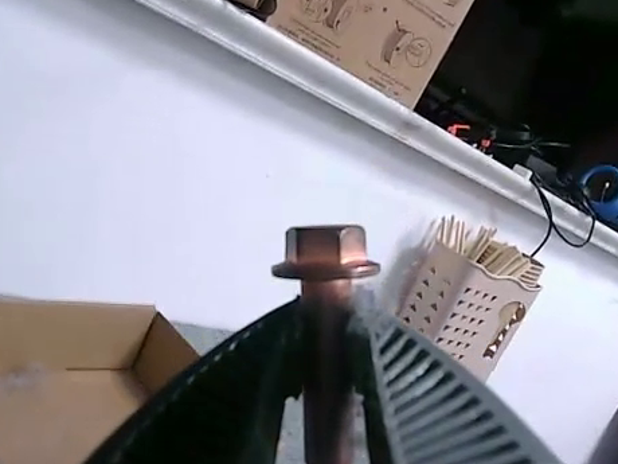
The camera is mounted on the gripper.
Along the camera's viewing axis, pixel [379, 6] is 58cm out.
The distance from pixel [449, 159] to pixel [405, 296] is 18cm.
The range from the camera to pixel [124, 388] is 43cm.
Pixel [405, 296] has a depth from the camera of 71cm.
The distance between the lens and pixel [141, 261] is 52cm.
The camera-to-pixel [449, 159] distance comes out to 63cm.
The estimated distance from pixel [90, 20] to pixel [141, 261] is 20cm.
